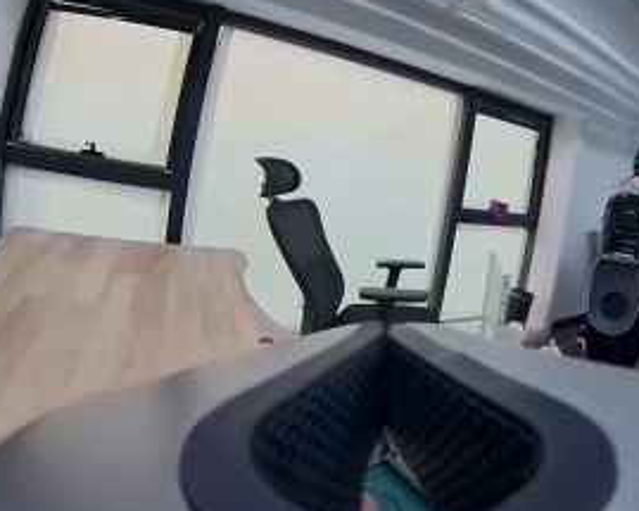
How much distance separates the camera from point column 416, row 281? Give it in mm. 2514
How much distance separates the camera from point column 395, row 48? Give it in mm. 1705
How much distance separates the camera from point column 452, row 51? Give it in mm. 1747
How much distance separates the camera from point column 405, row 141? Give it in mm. 2177
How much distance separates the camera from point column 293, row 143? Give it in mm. 1973
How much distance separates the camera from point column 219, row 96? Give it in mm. 1774
